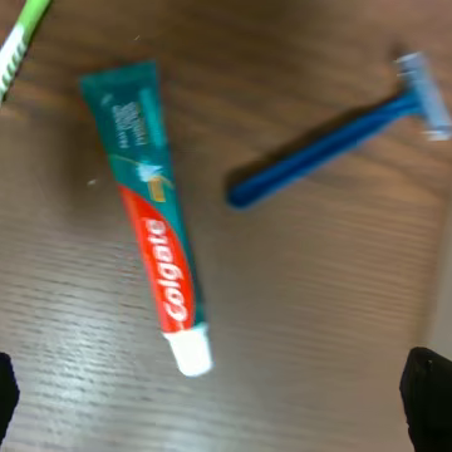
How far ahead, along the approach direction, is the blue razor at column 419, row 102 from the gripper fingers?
approximately 14.8 centimetres
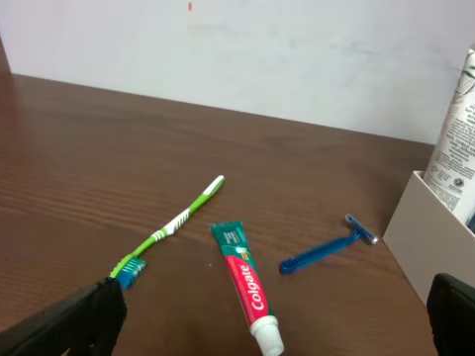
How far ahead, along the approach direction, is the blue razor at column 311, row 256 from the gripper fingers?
approximately 18.2 centimetres
